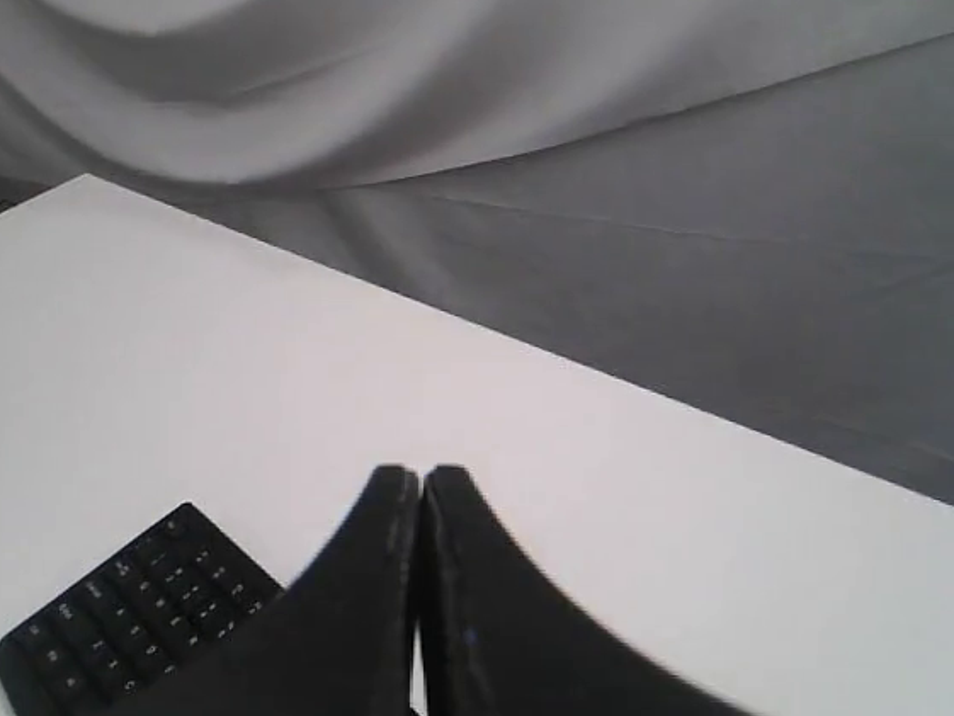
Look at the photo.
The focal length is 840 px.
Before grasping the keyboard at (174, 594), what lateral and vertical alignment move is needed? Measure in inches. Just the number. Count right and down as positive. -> -5.5, 9.9
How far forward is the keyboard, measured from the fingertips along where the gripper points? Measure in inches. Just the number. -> 12.7
